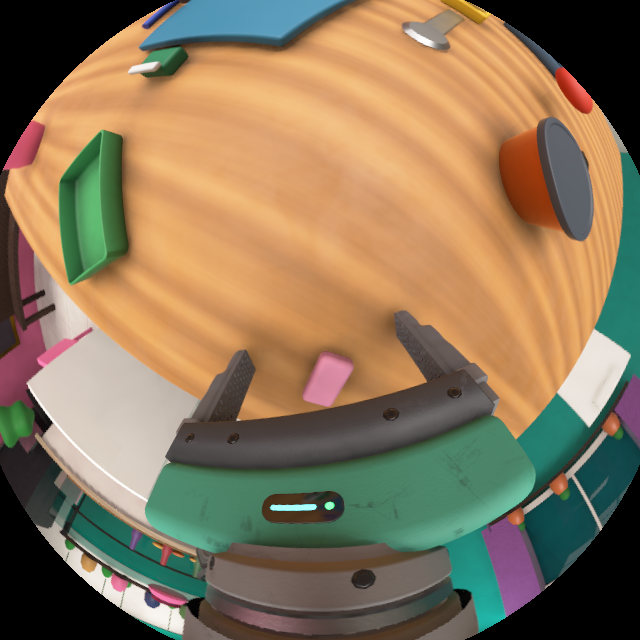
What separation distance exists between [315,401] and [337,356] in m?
0.04

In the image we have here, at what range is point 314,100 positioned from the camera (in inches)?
3.57

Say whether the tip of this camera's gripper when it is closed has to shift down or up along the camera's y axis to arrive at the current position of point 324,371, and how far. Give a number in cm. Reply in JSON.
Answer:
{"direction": "down", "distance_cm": 2.2}

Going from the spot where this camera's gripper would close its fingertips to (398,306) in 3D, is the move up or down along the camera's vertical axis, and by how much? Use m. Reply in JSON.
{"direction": "up", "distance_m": 0.027}

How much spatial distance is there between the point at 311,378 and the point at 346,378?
2.8cm

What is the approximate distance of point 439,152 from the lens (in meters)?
0.10

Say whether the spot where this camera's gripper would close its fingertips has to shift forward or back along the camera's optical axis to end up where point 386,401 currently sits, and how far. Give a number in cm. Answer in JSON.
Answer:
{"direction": "back", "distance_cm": 9.3}

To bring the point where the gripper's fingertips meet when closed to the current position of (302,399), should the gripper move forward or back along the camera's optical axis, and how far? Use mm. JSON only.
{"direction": "forward", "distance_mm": 34}

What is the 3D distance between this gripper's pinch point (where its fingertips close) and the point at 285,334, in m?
0.03

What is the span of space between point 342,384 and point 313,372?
0.03 metres

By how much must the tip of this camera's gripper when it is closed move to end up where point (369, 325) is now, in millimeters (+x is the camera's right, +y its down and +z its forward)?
(37, -13, 6)

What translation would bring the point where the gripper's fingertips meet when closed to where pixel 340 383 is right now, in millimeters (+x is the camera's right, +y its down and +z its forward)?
(16, 33, 9)

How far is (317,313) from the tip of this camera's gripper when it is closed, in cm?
2.2

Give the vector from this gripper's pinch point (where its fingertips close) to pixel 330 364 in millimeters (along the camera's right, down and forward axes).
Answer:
(7, 16, 2)

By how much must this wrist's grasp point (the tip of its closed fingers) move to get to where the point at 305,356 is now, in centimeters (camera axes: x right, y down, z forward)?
(-1.2, 1.2, 1.6)

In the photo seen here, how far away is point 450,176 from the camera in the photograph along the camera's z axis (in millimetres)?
111

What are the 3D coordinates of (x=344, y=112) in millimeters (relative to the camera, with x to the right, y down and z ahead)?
(17, -143, 95)

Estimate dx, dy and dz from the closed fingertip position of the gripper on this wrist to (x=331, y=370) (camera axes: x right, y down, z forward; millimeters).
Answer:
(8, 21, 4)

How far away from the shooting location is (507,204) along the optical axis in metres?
0.11

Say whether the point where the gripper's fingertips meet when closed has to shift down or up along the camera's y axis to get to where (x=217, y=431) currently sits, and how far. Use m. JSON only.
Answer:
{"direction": "down", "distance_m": 0.023}
